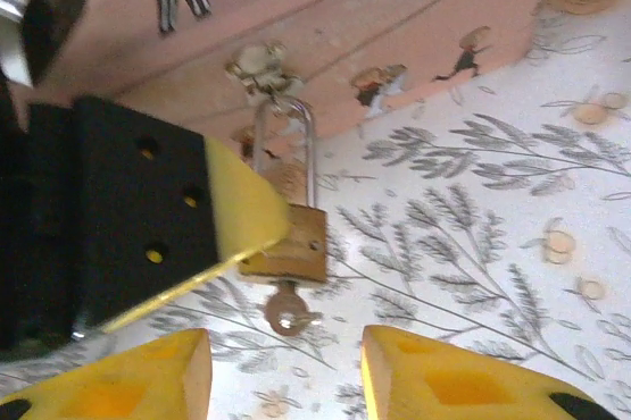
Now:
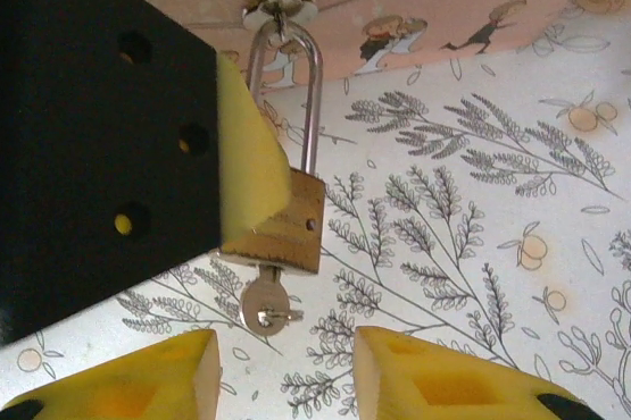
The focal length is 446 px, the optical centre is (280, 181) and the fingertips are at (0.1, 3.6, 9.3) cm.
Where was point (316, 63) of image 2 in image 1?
[309, 120]
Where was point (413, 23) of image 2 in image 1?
[391, 69]
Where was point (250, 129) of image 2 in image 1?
[239, 183]
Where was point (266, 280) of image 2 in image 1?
[284, 293]
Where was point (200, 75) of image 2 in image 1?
[193, 154]
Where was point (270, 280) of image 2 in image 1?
[288, 293]
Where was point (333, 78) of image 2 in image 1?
[347, 127]
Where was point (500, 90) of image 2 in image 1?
[501, 104]
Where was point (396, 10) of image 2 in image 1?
[370, 64]
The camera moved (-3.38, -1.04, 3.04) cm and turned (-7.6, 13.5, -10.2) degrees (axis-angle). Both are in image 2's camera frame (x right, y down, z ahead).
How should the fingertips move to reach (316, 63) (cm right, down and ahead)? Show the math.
In image 1: (309, 120)
Lens distortion: small
Corrected for the turn = (309, 120) rotated by (7.6, -13.5, 10.2) degrees = (219, 54)
Disparity in x = 219 - 316 = -97 px
Pixels from centre = 219 - 280 = -61 px
Depth = (focal length * move right - pixels from centre * move ahead) / disparity = (446 * (-3.38) - (-61) * 3.04) / (-97) = (-1507.48 - (-185.44)) / (-97) = -1322.04 / (-97) = 13.6 cm
Right of the camera = (x - centre x) * depth / focal length = (316 - 280) * 13.6 / 446 = 1.1 cm
Down from the camera = (y - centre y) * depth / focal length = (63 - 181) * 13.6 / 446 = -3.6 cm
From the fingertips = (right, down, depth) - fingertips = (1.1, -3.6, 13.6) - (0.1, 3.6, 9.3) = (1.0, -7.2, 4.3) cm
Would the fingertips close on that exact spot? no
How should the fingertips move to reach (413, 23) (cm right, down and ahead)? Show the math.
In image 1: (391, 69)
Lens distortion: small
Corrected for the turn = (391, 69) rotated by (7.6, -13.5, 10.2) degrees = (310, 22)
Disparity in x = 310 - 413 = -103 px
Pixels from centre = 310 - 280 = 30 px
Depth = (focal length * move right - pixels from centre * move ahead) / disparity = (446 * (-3.38) - 30 * 3.04) / (-103) = (-1507.48 - 91.2) / (-103) = -1598.68 / (-103) = 15.5 cm
Right of the camera = (x - centre x) * depth / focal length = (413 - 280) * 15.5 / 446 = 4.6 cm
Down from the camera = (y - centre y) * depth / focal length = (23 - 181) * 15.5 / 446 = -5.5 cm
From the fingertips = (right, down, depth) - fingertips = (4.6, -5.5, 15.5) - (0.1, 3.6, 9.3) = (4.5, -9.1, 6.2) cm
Would the fingertips close on that exact spot? no
